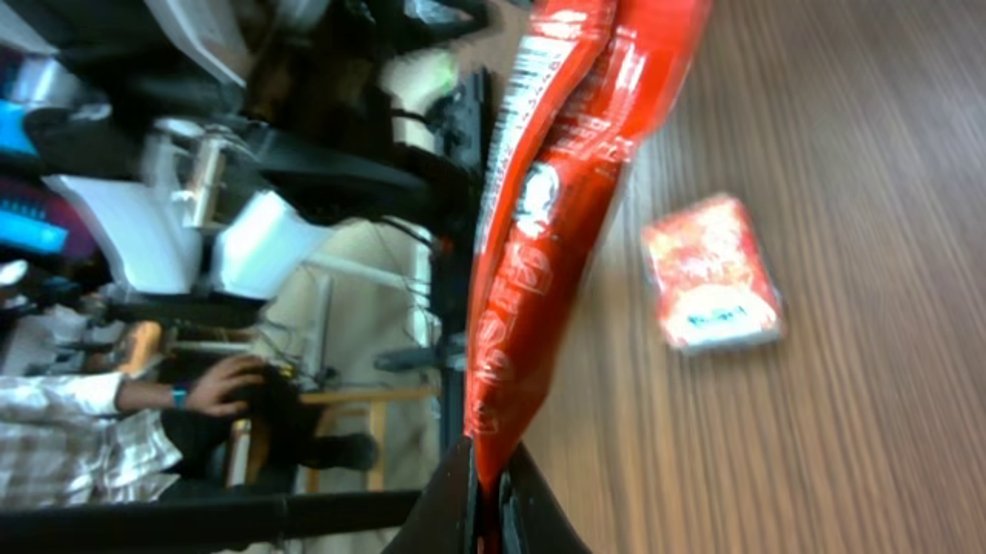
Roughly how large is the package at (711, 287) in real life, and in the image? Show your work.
Actual size ≈ 7.8 cm
Endpoints: (686, 209), (731, 345)
Size in pixels = √((731 − 686)² + (345 − 209)²) = 143 px
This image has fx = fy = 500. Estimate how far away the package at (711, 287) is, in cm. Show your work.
Distance from the camera = focal length × actual size ÷ size in pixels = 500 × 7.8 ÷ 143 = 27.3 cm
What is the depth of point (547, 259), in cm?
7.2
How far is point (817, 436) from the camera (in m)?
0.230
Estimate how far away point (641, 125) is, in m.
0.071
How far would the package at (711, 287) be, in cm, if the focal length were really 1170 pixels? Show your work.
Distance from the camera = focal length × actual size ÷ size in pixels = 1170 × 7.8 ÷ 143 = 63.8 cm
